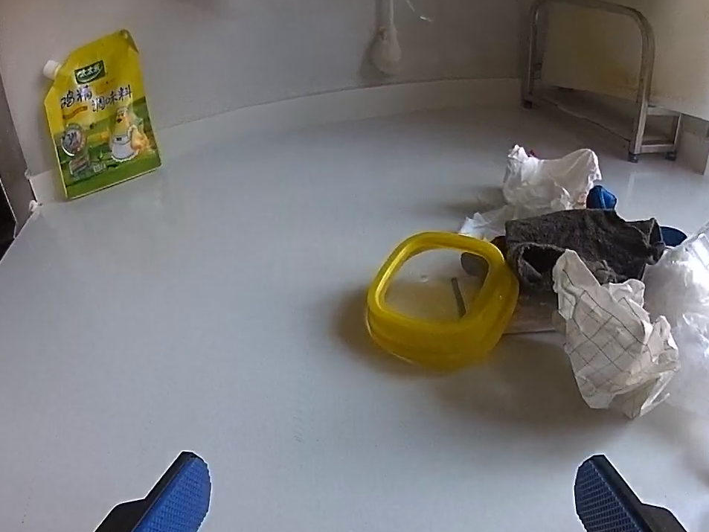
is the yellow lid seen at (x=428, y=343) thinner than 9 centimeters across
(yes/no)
Yes
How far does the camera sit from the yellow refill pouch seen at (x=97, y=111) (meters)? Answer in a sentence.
The yellow refill pouch seen at (x=97, y=111) appears at a camera distance of 0.389 meters.
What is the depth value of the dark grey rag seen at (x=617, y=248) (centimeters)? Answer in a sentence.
In this image, the depth of the dark grey rag seen at (x=617, y=248) is roughly 21.4 centimeters.
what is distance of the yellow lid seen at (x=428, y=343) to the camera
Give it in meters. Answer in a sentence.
The camera sees the yellow lid seen at (x=428, y=343) at a depth of 0.204 meters.
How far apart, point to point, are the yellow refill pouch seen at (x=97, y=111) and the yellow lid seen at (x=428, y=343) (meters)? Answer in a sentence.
The distance from the yellow refill pouch seen at (x=97, y=111) to the yellow lid seen at (x=428, y=343) is 0.467 meters.
